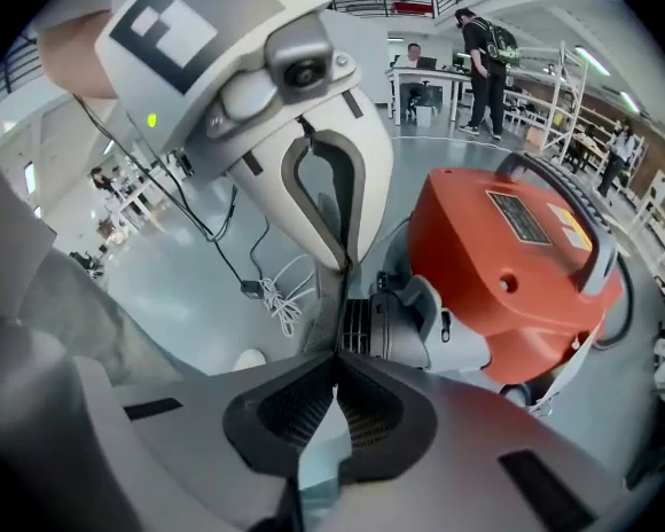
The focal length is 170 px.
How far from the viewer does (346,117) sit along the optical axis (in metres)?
0.094

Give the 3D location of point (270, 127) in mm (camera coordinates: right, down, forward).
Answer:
(-40, -87, 89)

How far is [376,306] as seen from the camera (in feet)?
0.426

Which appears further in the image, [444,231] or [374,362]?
[444,231]

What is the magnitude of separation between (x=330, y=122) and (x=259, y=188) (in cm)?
6.5

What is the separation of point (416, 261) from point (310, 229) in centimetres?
10.2

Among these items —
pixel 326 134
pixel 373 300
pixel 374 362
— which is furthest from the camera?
pixel 373 300

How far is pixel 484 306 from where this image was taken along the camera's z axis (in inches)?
3.31

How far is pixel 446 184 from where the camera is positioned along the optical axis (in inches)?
5.01

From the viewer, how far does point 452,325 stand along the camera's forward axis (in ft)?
0.350

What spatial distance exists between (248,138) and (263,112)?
1.9 cm

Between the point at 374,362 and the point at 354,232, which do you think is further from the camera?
the point at 354,232

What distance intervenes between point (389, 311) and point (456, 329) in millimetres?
52

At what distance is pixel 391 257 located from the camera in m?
0.227

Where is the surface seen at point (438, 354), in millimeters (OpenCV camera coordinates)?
(78, 67, 109)

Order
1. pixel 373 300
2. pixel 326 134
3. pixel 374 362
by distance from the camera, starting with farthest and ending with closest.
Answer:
pixel 373 300 → pixel 326 134 → pixel 374 362

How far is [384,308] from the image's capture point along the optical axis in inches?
4.97

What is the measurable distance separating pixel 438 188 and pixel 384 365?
138 mm

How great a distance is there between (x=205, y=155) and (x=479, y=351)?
24.8 centimetres

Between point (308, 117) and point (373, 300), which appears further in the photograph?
point (373, 300)

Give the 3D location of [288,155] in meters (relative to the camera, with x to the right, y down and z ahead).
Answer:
(-0.029, -0.072, 0.100)

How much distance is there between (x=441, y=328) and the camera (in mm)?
108

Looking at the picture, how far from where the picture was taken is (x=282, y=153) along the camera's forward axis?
3.88 inches
